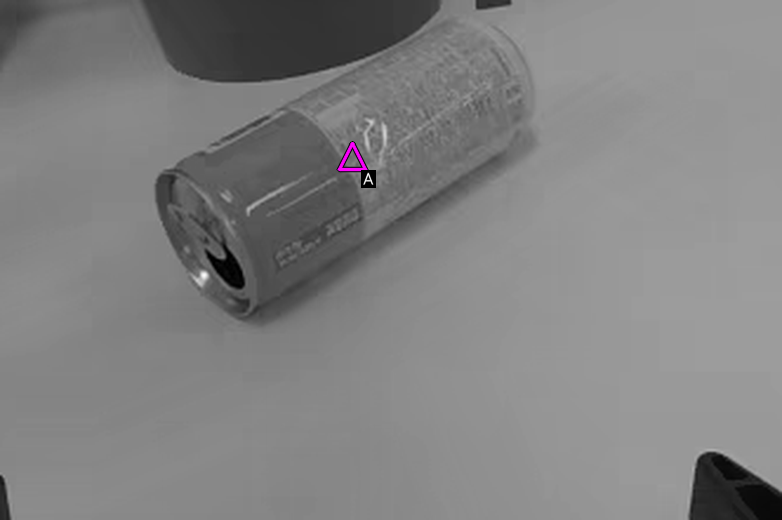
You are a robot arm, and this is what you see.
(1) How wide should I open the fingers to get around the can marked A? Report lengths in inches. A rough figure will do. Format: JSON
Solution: {"result_in": 2}
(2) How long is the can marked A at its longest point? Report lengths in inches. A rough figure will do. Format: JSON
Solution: {"result_in": 5}
